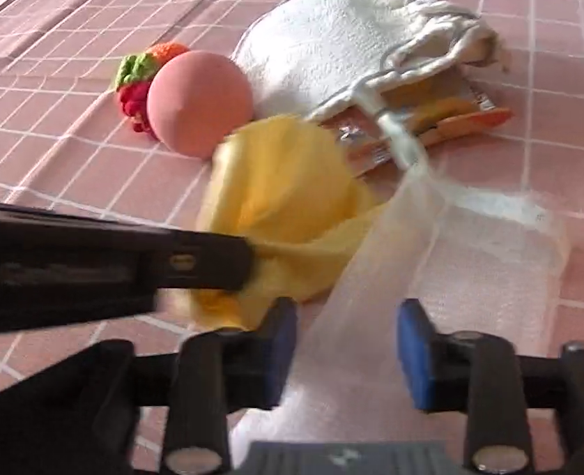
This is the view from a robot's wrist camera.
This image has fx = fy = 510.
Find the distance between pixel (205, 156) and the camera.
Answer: About 25.4 centimetres.
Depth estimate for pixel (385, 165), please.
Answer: About 23.0 centimetres.
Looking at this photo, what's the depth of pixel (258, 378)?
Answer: About 8.9 centimetres.
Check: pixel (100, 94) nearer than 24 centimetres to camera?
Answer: No.
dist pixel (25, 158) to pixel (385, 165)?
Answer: About 22.2 centimetres.
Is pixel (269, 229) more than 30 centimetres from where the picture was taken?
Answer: No.
